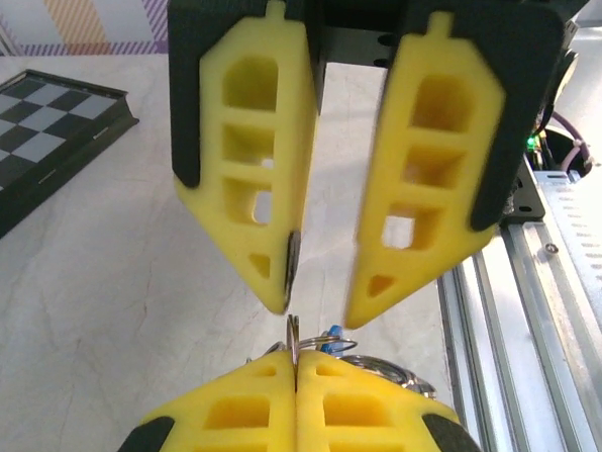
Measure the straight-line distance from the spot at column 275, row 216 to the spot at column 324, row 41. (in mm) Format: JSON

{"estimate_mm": 62}

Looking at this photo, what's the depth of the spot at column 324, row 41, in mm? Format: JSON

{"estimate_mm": 115}

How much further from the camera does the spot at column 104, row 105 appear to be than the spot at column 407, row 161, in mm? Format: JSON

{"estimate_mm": 376}

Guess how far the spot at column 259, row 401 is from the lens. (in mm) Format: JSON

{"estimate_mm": 72}

